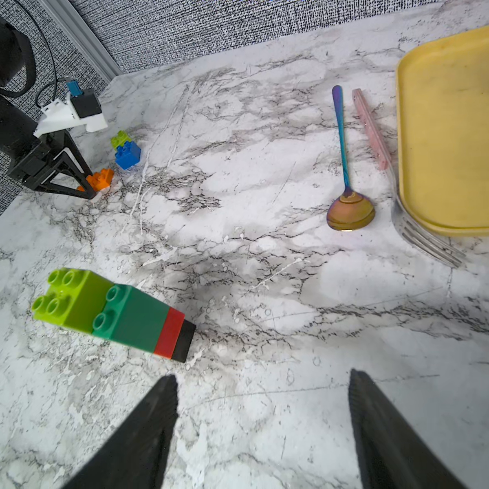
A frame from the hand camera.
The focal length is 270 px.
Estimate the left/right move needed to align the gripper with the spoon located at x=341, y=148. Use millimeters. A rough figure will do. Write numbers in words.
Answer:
eighty-two millimetres to the right
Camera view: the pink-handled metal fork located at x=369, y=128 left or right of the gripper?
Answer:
right
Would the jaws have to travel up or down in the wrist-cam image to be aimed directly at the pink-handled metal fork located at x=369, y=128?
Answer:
up
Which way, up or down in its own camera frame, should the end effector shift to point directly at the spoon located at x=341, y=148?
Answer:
up
